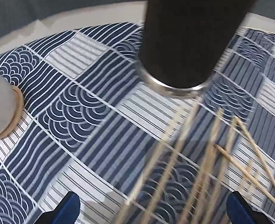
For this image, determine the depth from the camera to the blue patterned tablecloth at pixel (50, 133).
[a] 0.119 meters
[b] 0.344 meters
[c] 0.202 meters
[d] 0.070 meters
c
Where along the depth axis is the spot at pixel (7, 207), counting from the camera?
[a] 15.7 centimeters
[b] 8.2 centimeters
a
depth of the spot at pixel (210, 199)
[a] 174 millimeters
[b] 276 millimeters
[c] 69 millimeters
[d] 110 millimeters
a
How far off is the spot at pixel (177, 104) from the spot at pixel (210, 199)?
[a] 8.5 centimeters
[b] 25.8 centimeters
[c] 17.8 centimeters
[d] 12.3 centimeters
d
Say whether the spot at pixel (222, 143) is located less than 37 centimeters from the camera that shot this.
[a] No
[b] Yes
b
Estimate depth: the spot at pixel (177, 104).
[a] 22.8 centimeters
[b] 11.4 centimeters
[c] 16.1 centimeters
a
